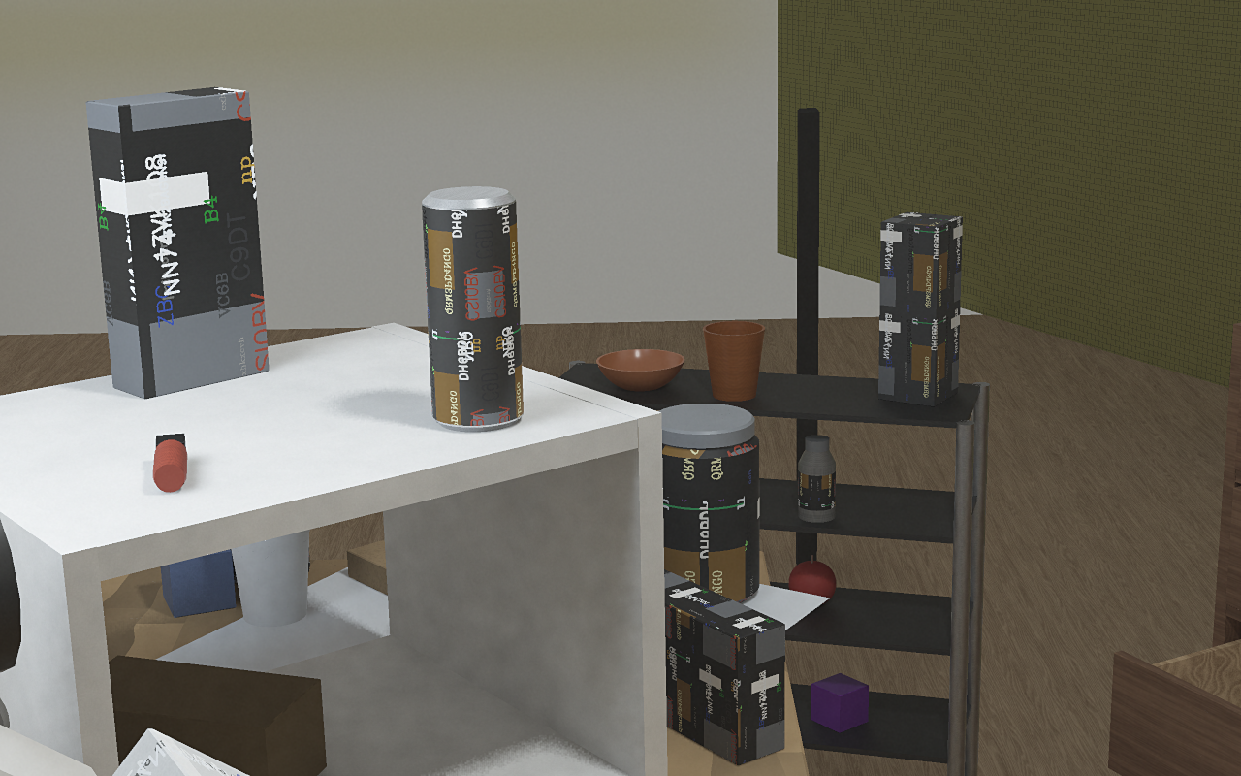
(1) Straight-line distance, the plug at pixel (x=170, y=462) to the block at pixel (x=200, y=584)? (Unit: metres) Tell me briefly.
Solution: Roughly 0.52m.
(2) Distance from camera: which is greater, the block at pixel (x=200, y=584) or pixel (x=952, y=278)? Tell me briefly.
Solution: I think pixel (x=952, y=278).
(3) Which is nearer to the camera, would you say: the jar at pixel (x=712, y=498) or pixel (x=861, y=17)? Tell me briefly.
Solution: The jar at pixel (x=712, y=498) is closer.
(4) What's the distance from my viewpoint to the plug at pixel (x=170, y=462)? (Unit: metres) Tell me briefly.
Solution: I'd estimate 0.99m.
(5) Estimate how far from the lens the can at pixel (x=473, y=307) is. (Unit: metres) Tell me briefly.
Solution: 1.07m.
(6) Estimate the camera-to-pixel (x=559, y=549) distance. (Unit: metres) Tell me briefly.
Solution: Roughly 1.20m from the viewpoint.
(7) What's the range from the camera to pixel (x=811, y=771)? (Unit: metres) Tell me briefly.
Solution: Estimated at 2.97m.
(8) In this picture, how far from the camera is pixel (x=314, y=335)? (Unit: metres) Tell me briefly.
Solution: It's about 5.81m away.
